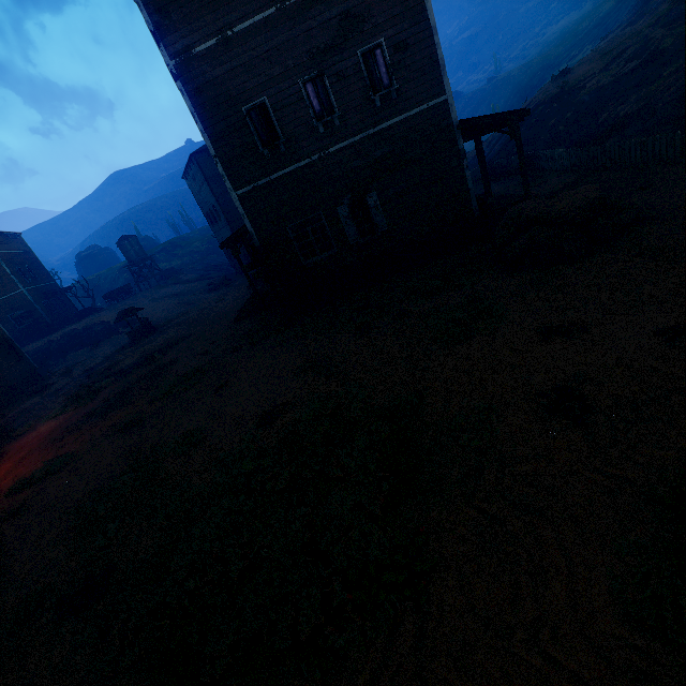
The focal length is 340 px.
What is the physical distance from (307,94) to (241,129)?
7.93 feet

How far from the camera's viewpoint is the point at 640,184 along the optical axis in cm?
1157

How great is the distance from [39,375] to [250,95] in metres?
27.9

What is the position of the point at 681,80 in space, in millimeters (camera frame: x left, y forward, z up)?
(-14496, 14703, 11234)

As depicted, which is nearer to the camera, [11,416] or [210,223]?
[11,416]

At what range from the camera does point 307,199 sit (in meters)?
12.3

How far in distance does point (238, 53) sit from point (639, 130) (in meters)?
16.9

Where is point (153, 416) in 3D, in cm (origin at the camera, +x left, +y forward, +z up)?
(601, 1090, -233)

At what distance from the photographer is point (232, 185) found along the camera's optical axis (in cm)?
1205

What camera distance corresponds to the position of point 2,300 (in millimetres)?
34469

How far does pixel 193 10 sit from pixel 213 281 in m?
26.5

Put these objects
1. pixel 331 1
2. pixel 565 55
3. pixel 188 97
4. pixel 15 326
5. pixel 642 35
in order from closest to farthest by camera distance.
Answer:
pixel 331 1 < pixel 188 97 < pixel 642 35 < pixel 15 326 < pixel 565 55

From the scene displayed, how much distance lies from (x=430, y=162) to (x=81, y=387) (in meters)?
18.4

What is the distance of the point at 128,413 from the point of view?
39.4 feet

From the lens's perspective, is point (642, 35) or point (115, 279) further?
point (115, 279)

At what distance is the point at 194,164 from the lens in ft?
99.5

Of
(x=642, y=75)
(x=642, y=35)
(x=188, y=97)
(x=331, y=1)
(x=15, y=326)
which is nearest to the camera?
(x=331, y=1)

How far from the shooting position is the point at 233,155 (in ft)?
38.3

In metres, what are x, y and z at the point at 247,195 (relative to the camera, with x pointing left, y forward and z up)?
(3.41, 12.20, 5.24)

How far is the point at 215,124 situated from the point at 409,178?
6.75m

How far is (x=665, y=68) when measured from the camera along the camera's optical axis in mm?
17875

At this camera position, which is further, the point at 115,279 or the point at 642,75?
the point at 115,279

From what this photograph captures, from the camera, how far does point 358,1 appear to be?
10180 millimetres
